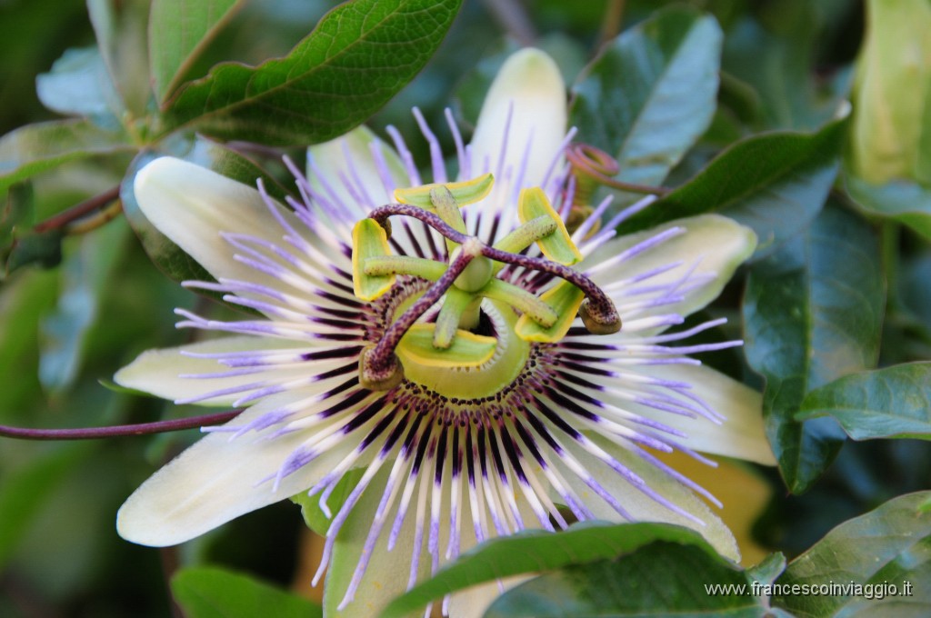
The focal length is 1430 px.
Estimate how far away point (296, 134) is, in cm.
19.0
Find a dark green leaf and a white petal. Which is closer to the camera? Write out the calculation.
Dark green leaf: at (814, 333), depth ≈ 19.3 cm
White petal: at (217, 483), depth ≈ 17.1 cm
Compare the depths: 17.1 < 19.3
Closer: white petal
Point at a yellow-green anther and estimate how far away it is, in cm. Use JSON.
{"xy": [446, 356], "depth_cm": 16.9}
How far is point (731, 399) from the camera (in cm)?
18.6
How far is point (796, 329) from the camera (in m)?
0.193
